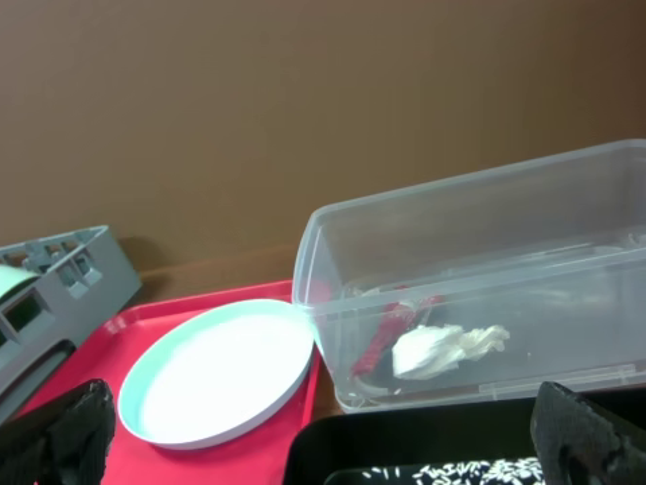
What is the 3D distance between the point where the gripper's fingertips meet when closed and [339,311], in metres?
0.19

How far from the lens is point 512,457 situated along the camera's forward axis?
0.867ft

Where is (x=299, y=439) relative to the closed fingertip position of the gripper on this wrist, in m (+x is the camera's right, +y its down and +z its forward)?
(-0.014, 0.086, 0.173)

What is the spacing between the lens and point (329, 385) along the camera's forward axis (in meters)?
0.36

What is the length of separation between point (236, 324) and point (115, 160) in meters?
0.33

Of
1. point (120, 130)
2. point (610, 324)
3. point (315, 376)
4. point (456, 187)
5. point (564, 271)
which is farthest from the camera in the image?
point (120, 130)

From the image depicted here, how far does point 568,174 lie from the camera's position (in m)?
0.41

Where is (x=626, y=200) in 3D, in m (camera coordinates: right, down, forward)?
(0.285, -0.040, 0.406)

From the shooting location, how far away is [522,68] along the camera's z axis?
1.691 ft

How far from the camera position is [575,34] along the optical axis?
1.624 ft

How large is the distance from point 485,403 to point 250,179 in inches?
17.49

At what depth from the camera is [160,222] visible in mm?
658

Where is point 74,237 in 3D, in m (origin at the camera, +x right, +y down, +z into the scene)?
(-0.365, -0.007, 0.639)

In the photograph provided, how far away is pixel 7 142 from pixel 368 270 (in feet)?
1.84

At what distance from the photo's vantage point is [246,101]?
1.853 feet

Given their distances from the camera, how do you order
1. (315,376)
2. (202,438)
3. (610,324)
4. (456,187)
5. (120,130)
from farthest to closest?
(120,130) → (456,187) → (315,376) → (202,438) → (610,324)

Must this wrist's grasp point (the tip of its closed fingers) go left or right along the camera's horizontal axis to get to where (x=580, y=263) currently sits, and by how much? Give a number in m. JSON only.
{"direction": "right", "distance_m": 0.151}

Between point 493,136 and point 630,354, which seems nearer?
point 630,354

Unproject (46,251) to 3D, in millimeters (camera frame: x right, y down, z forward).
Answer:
(-420, 13, 658)

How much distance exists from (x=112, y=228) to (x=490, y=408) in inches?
23.81

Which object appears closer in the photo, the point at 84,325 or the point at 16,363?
the point at 16,363

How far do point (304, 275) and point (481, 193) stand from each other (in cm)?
20.2

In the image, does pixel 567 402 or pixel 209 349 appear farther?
pixel 209 349

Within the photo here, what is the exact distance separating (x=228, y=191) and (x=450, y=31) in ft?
1.16

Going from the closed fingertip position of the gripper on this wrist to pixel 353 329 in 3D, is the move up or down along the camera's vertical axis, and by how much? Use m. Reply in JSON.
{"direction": "down", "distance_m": 0.025}

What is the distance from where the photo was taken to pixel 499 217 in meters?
0.43

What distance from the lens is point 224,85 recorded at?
0.56 metres
